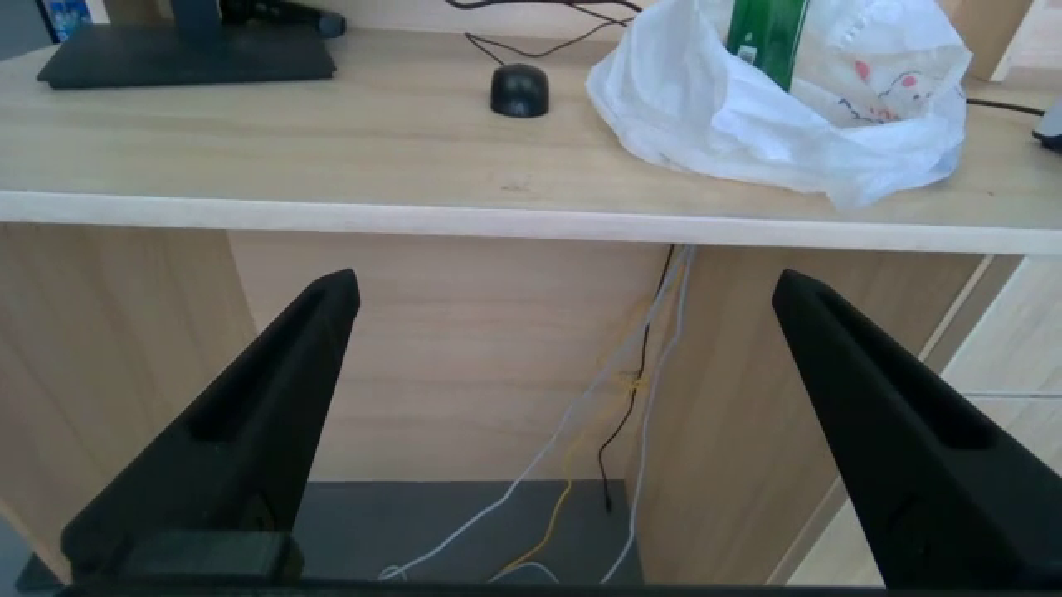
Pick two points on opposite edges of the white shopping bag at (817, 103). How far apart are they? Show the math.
Real span ≈ 27.6 cm
Endpoints: (594, 103), (964, 103)
Apparent span = 964 − 594 = 370 px
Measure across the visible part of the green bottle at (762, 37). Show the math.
Real span ≈ 5.3 cm
Endpoints: (730, 30), (797, 45)
Apparent span = √((797 − 730)² + (45 − 30)²) = 69 px
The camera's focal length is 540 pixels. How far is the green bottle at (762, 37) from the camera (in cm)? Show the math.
Depth = focal length × real span ÷ apparent span = 540 × 5.3 ÷ 69 = 41.5 cm
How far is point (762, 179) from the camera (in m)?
0.335
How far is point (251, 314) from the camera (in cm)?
88.5
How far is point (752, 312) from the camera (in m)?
0.657
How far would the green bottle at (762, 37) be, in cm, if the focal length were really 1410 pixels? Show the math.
Depth = focal length × real span ÷ apparent span = 1410 × 5.3 ÷ 69 = 108.3 cm
